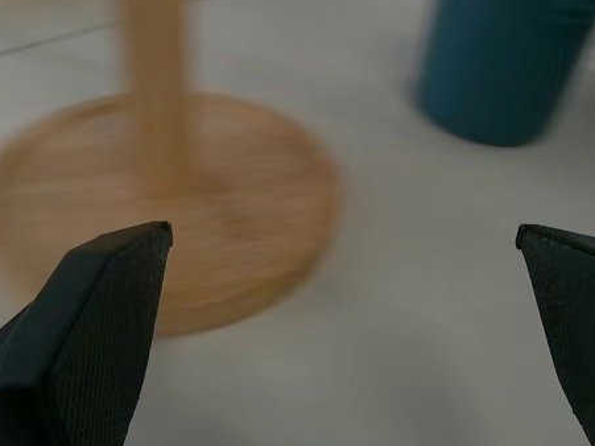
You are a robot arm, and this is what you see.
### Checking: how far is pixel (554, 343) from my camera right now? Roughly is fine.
89 millimeters

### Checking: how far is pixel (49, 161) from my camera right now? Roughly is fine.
207 millimeters

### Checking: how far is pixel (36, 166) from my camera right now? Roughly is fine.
203 millimeters

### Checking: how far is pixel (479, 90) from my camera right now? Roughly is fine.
244 millimeters

